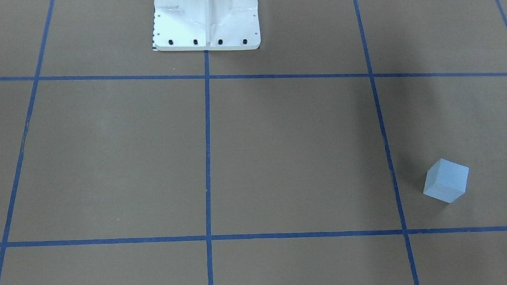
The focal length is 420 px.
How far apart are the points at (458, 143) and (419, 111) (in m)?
0.11
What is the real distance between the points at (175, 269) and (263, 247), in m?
0.18
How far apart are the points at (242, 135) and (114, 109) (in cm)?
29.6
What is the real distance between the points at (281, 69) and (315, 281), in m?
0.52
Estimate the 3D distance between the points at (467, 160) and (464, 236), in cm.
18.4
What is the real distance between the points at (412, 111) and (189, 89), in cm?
52.9
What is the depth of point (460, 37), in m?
1.09
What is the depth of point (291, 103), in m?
0.97
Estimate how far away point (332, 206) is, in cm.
87.7
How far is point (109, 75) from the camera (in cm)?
98.4
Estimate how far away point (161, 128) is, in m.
0.93
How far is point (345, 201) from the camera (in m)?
0.88
